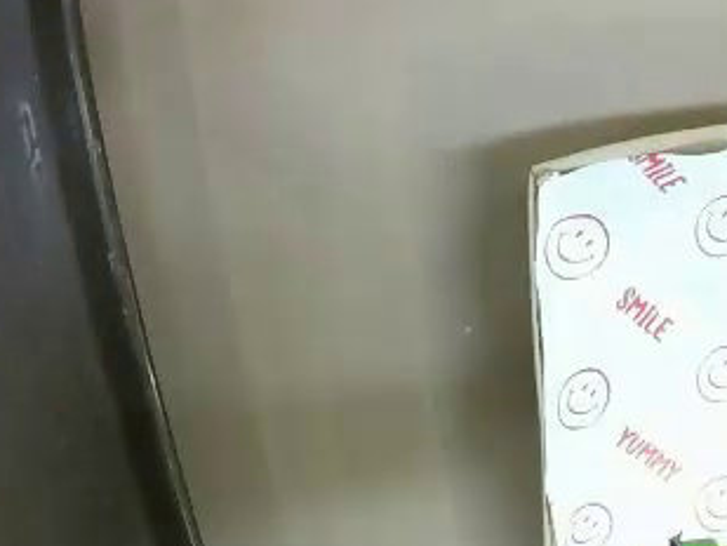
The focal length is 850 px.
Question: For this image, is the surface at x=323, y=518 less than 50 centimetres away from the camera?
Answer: Yep.

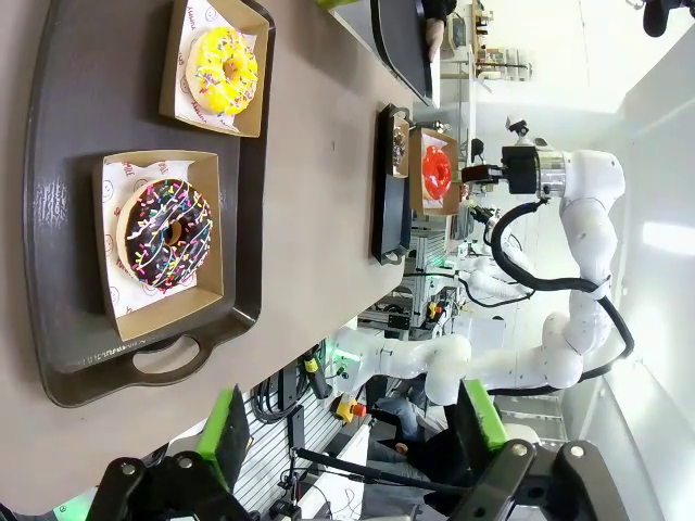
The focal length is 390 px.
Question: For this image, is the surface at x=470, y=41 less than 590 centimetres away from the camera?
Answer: Yep.

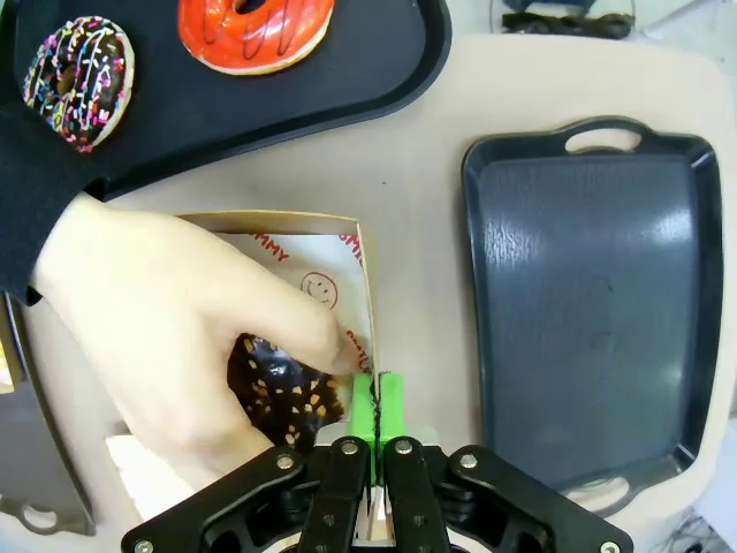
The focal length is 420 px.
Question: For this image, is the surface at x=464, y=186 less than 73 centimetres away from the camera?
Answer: Yep.

